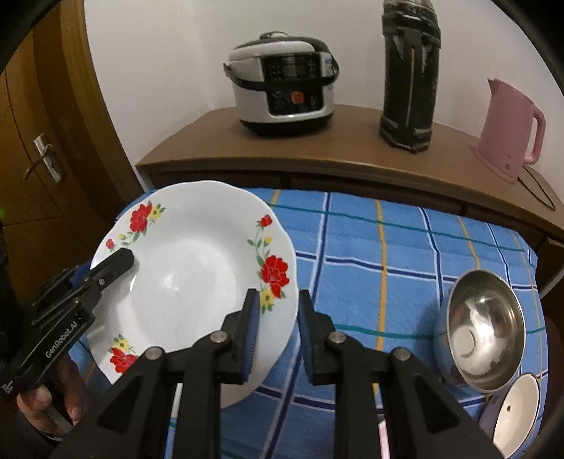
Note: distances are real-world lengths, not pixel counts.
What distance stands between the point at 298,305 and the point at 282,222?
0.638 feet

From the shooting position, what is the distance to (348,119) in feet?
1.47

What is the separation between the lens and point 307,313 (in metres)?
0.10

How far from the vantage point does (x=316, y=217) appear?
29.7 cm

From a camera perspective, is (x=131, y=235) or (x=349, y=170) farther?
(x=349, y=170)

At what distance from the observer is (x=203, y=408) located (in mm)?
44

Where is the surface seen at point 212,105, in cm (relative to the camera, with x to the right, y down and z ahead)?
(-23.2, -50.4, 65.8)

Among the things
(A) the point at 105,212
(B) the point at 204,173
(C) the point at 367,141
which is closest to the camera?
(C) the point at 367,141

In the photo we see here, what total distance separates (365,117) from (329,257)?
0.44 metres

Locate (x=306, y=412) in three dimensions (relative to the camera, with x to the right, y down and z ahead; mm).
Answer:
(28, 153, 147)

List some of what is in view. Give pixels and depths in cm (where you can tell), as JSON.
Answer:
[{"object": "rice cooker", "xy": [282, 85], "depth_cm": 29.8}, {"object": "white bowl", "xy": [517, 410]}, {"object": "door", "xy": [38, 159]}, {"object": "pink kettle", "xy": [507, 131]}, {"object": "black flask", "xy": [408, 78], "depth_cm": 21.9}, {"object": "sideboard", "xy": [317, 155], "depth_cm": 32.8}]

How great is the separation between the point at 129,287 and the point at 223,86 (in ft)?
2.42

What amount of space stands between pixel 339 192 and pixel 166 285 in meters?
0.31

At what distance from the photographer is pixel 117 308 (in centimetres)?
13.6

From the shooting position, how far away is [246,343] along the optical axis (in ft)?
0.27

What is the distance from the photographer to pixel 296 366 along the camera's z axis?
0.18 m

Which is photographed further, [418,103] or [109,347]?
[418,103]

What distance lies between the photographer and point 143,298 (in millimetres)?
147
